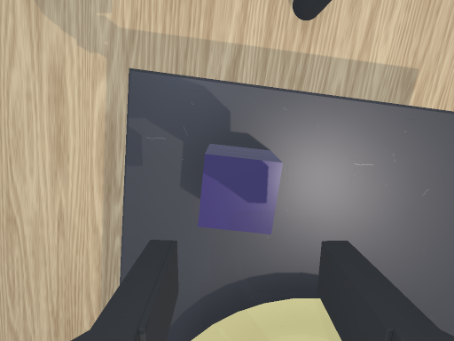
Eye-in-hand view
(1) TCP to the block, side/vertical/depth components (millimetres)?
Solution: 0 to the left; 14 up; 60 forward
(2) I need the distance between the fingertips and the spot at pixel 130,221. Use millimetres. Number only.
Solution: 139
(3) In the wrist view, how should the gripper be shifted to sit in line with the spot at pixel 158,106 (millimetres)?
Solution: 57 to the left; 63 up
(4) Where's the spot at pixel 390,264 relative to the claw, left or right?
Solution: right
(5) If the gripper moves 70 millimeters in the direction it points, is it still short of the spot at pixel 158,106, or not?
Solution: yes
